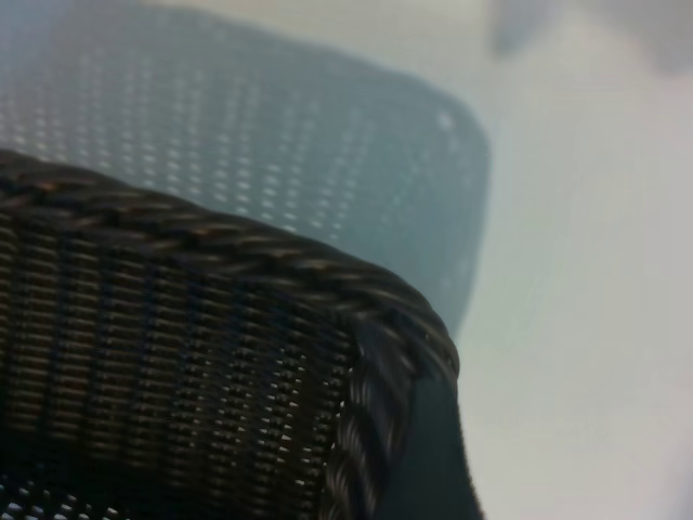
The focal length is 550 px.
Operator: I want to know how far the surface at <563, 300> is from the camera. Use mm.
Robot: 212 millimeters or so.
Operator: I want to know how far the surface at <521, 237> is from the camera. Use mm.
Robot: 206 millimeters or so.
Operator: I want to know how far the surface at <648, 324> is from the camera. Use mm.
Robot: 212 millimeters or so.
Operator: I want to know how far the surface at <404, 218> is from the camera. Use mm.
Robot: 203 millimeters or so.
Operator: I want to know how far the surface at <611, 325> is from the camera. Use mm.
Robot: 212 millimeters or so.
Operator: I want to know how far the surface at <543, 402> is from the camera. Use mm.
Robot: 221 millimeters or so.
